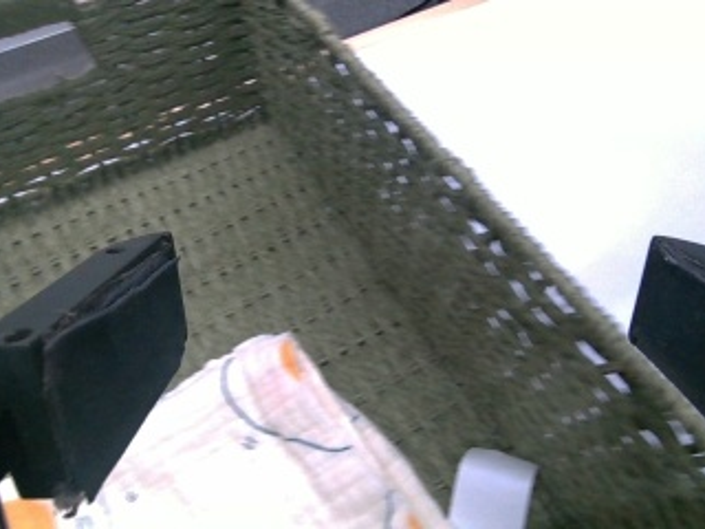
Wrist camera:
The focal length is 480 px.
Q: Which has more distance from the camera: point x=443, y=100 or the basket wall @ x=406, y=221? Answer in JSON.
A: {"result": "point x=443, y=100"}
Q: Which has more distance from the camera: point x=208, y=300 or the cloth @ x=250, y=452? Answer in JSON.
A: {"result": "point x=208, y=300"}
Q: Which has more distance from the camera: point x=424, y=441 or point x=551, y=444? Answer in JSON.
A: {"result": "point x=424, y=441"}
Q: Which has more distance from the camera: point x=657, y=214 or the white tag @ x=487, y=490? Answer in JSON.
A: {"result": "point x=657, y=214"}
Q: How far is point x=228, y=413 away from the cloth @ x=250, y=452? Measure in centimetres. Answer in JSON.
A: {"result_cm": 1.9}
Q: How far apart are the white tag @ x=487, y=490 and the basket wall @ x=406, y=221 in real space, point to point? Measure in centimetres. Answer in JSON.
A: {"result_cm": 11.8}
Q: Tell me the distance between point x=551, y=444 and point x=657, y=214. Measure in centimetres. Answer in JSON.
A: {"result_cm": 18.5}
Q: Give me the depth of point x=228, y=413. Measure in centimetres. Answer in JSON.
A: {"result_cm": 20.3}
